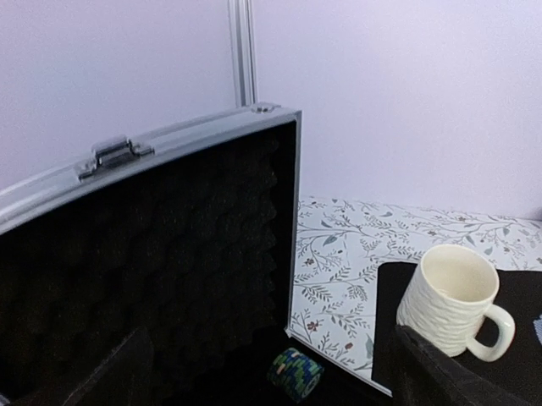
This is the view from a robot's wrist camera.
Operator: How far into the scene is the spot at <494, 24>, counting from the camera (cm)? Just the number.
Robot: 31.5
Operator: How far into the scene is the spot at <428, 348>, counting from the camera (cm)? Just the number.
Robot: 7.0
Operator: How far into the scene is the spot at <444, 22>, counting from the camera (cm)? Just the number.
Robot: 34.9
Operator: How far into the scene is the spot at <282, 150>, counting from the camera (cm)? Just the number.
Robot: 16.6
